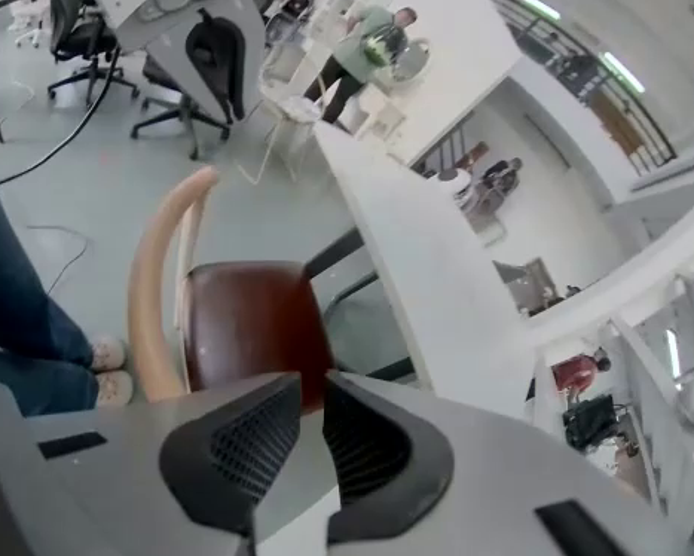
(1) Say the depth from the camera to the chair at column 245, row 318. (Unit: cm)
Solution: roughly 46.4 centimeters
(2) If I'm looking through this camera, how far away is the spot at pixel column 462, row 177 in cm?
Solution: roughly 160.0 centimeters
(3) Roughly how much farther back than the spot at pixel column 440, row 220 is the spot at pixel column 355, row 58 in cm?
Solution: roughly 104.1 centimeters
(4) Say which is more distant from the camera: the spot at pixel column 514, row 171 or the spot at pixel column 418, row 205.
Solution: the spot at pixel column 514, row 171
